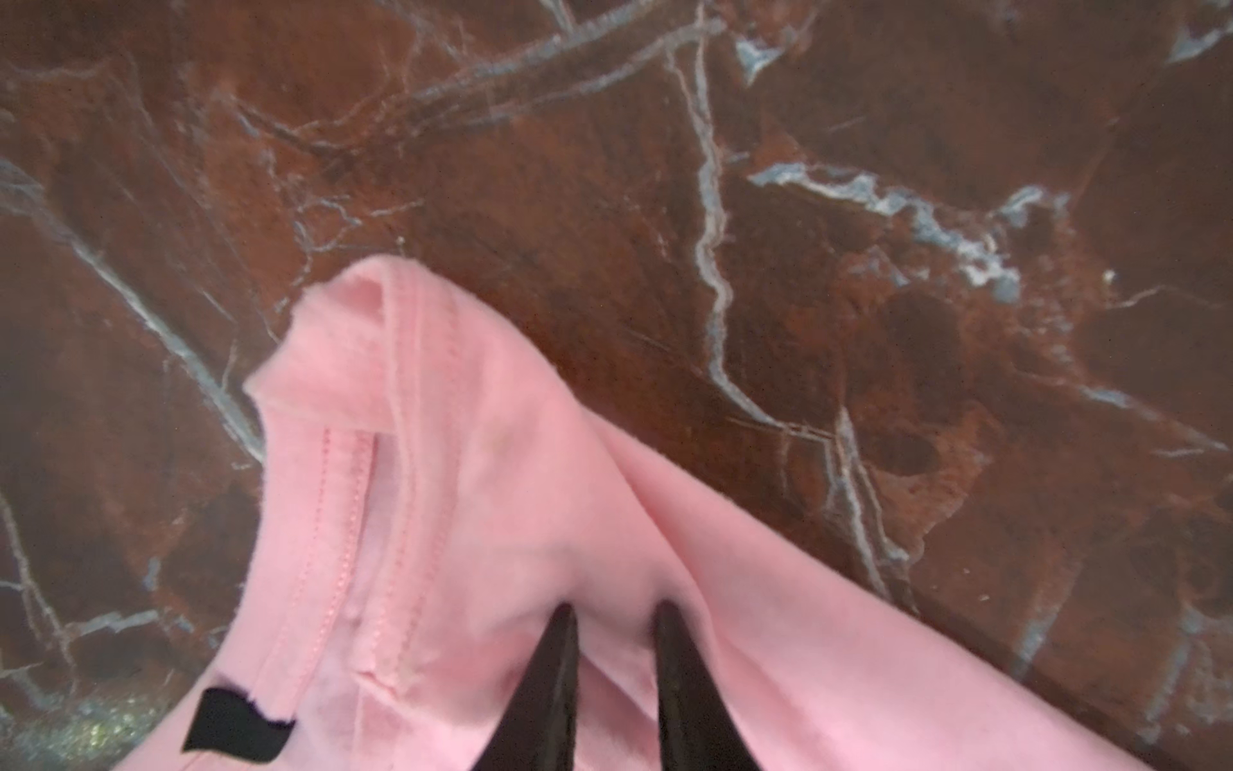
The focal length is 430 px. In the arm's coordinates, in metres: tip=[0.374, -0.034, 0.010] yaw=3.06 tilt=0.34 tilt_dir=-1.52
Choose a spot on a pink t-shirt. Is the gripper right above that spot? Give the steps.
Pink t-shirt: at (464, 504)
Going straight down, the gripper lands at: (610, 632)
Error right in the image ≈ -0.031 m
Error up in the image ≈ 0.027 m
Image right, in the arm's axes = (cos(yaw), sin(yaw)) = (cos(3.06), sin(3.06)) = (-0.997, 0.082)
Image up, in the arm's axes = (-sin(yaw), cos(yaw)) = (-0.082, -0.997)
Move = error right × image right + error up × image up = -0.031 × (-0.997, 0.082) + 0.027 × (-0.082, -0.997) = (0.029, -0.029) m
New position = tip + move = (0.374, -0.034) + (0.029, -0.029) = (0.403, -0.063) m
Length of the move = √(0.029² + (-0.029)²) = 0.041 m
Lined up (within 0.02 m)? 0.041 ≥ 0.02, so no
